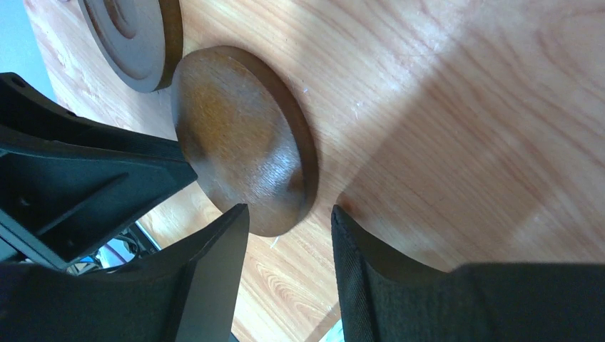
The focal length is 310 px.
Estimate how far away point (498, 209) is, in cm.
10.0
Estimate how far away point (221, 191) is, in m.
0.189
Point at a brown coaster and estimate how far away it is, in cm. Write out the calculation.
Pixel: (240, 122)
Endpoints: (203, 49), (288, 228)
Apparent span = sqrt((288 - 203)**2 + (228 - 49)**2) = 198 px
Actual span ~ 10.0 cm
Depth = focal length * actual span / apparent span = 310 * 10.0 / 198 = 15.7 cm
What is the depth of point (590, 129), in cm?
7.7
